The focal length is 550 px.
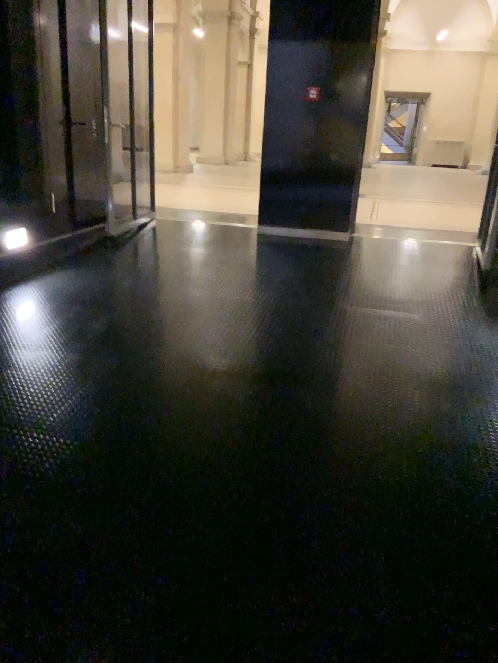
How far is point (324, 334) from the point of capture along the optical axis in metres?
3.65

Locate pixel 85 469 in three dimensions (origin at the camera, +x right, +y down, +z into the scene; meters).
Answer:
(-0.67, 0.60, 2.29)

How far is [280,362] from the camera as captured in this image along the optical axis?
3256 millimetres

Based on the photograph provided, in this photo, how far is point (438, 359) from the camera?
339cm

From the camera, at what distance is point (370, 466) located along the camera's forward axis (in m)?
2.37

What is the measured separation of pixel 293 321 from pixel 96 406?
5.25 feet

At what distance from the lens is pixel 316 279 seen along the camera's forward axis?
470cm

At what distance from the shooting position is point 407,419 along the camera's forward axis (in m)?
2.73

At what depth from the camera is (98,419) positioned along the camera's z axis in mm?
2625

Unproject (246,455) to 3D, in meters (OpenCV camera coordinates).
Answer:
(-0.01, 0.58, 2.42)

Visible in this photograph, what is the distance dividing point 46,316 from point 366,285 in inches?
100

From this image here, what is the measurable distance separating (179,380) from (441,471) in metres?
1.41

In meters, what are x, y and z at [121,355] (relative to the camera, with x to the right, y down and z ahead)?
(-0.74, 0.18, 3.26)

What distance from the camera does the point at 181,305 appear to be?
4.06m

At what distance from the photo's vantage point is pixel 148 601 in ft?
5.59
